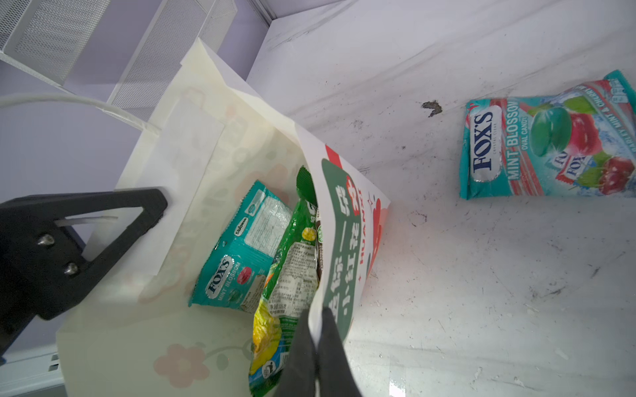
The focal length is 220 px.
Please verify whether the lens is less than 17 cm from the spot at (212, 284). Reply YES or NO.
NO
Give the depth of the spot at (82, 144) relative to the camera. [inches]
17.5 in
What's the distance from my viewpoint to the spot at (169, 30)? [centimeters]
50.0 cm
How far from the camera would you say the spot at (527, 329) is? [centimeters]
23.0 cm
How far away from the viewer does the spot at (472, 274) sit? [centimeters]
26.5 cm
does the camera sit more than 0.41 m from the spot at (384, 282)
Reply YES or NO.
NO
